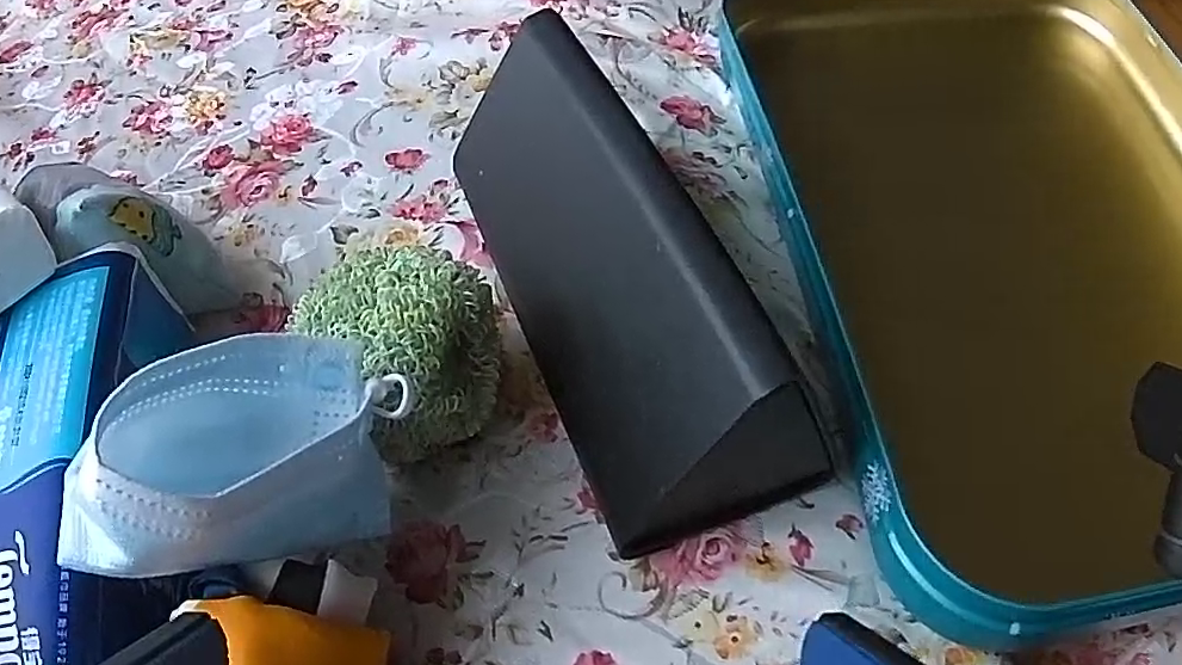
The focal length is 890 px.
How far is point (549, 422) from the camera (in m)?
0.255
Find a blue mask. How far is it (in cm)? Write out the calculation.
Pixel: (227, 461)
Edge pixels: (233, 565), (235, 337)
Size in the image = sqrt((235 - 233)**2 + (565 - 337)**2) = 228 px
Actual size ~ 5.1 cm
Depth = focal length * actual size / size in the image = 890 * 5.1 / 228 = 19.9 cm
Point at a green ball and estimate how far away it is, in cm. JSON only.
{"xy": [418, 342], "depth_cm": 21.8}
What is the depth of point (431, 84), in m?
0.347
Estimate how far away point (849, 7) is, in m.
0.349
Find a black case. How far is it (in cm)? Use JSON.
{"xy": [632, 306], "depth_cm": 21.7}
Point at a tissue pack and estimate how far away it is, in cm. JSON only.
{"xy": [0, 473], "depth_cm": 21.2}
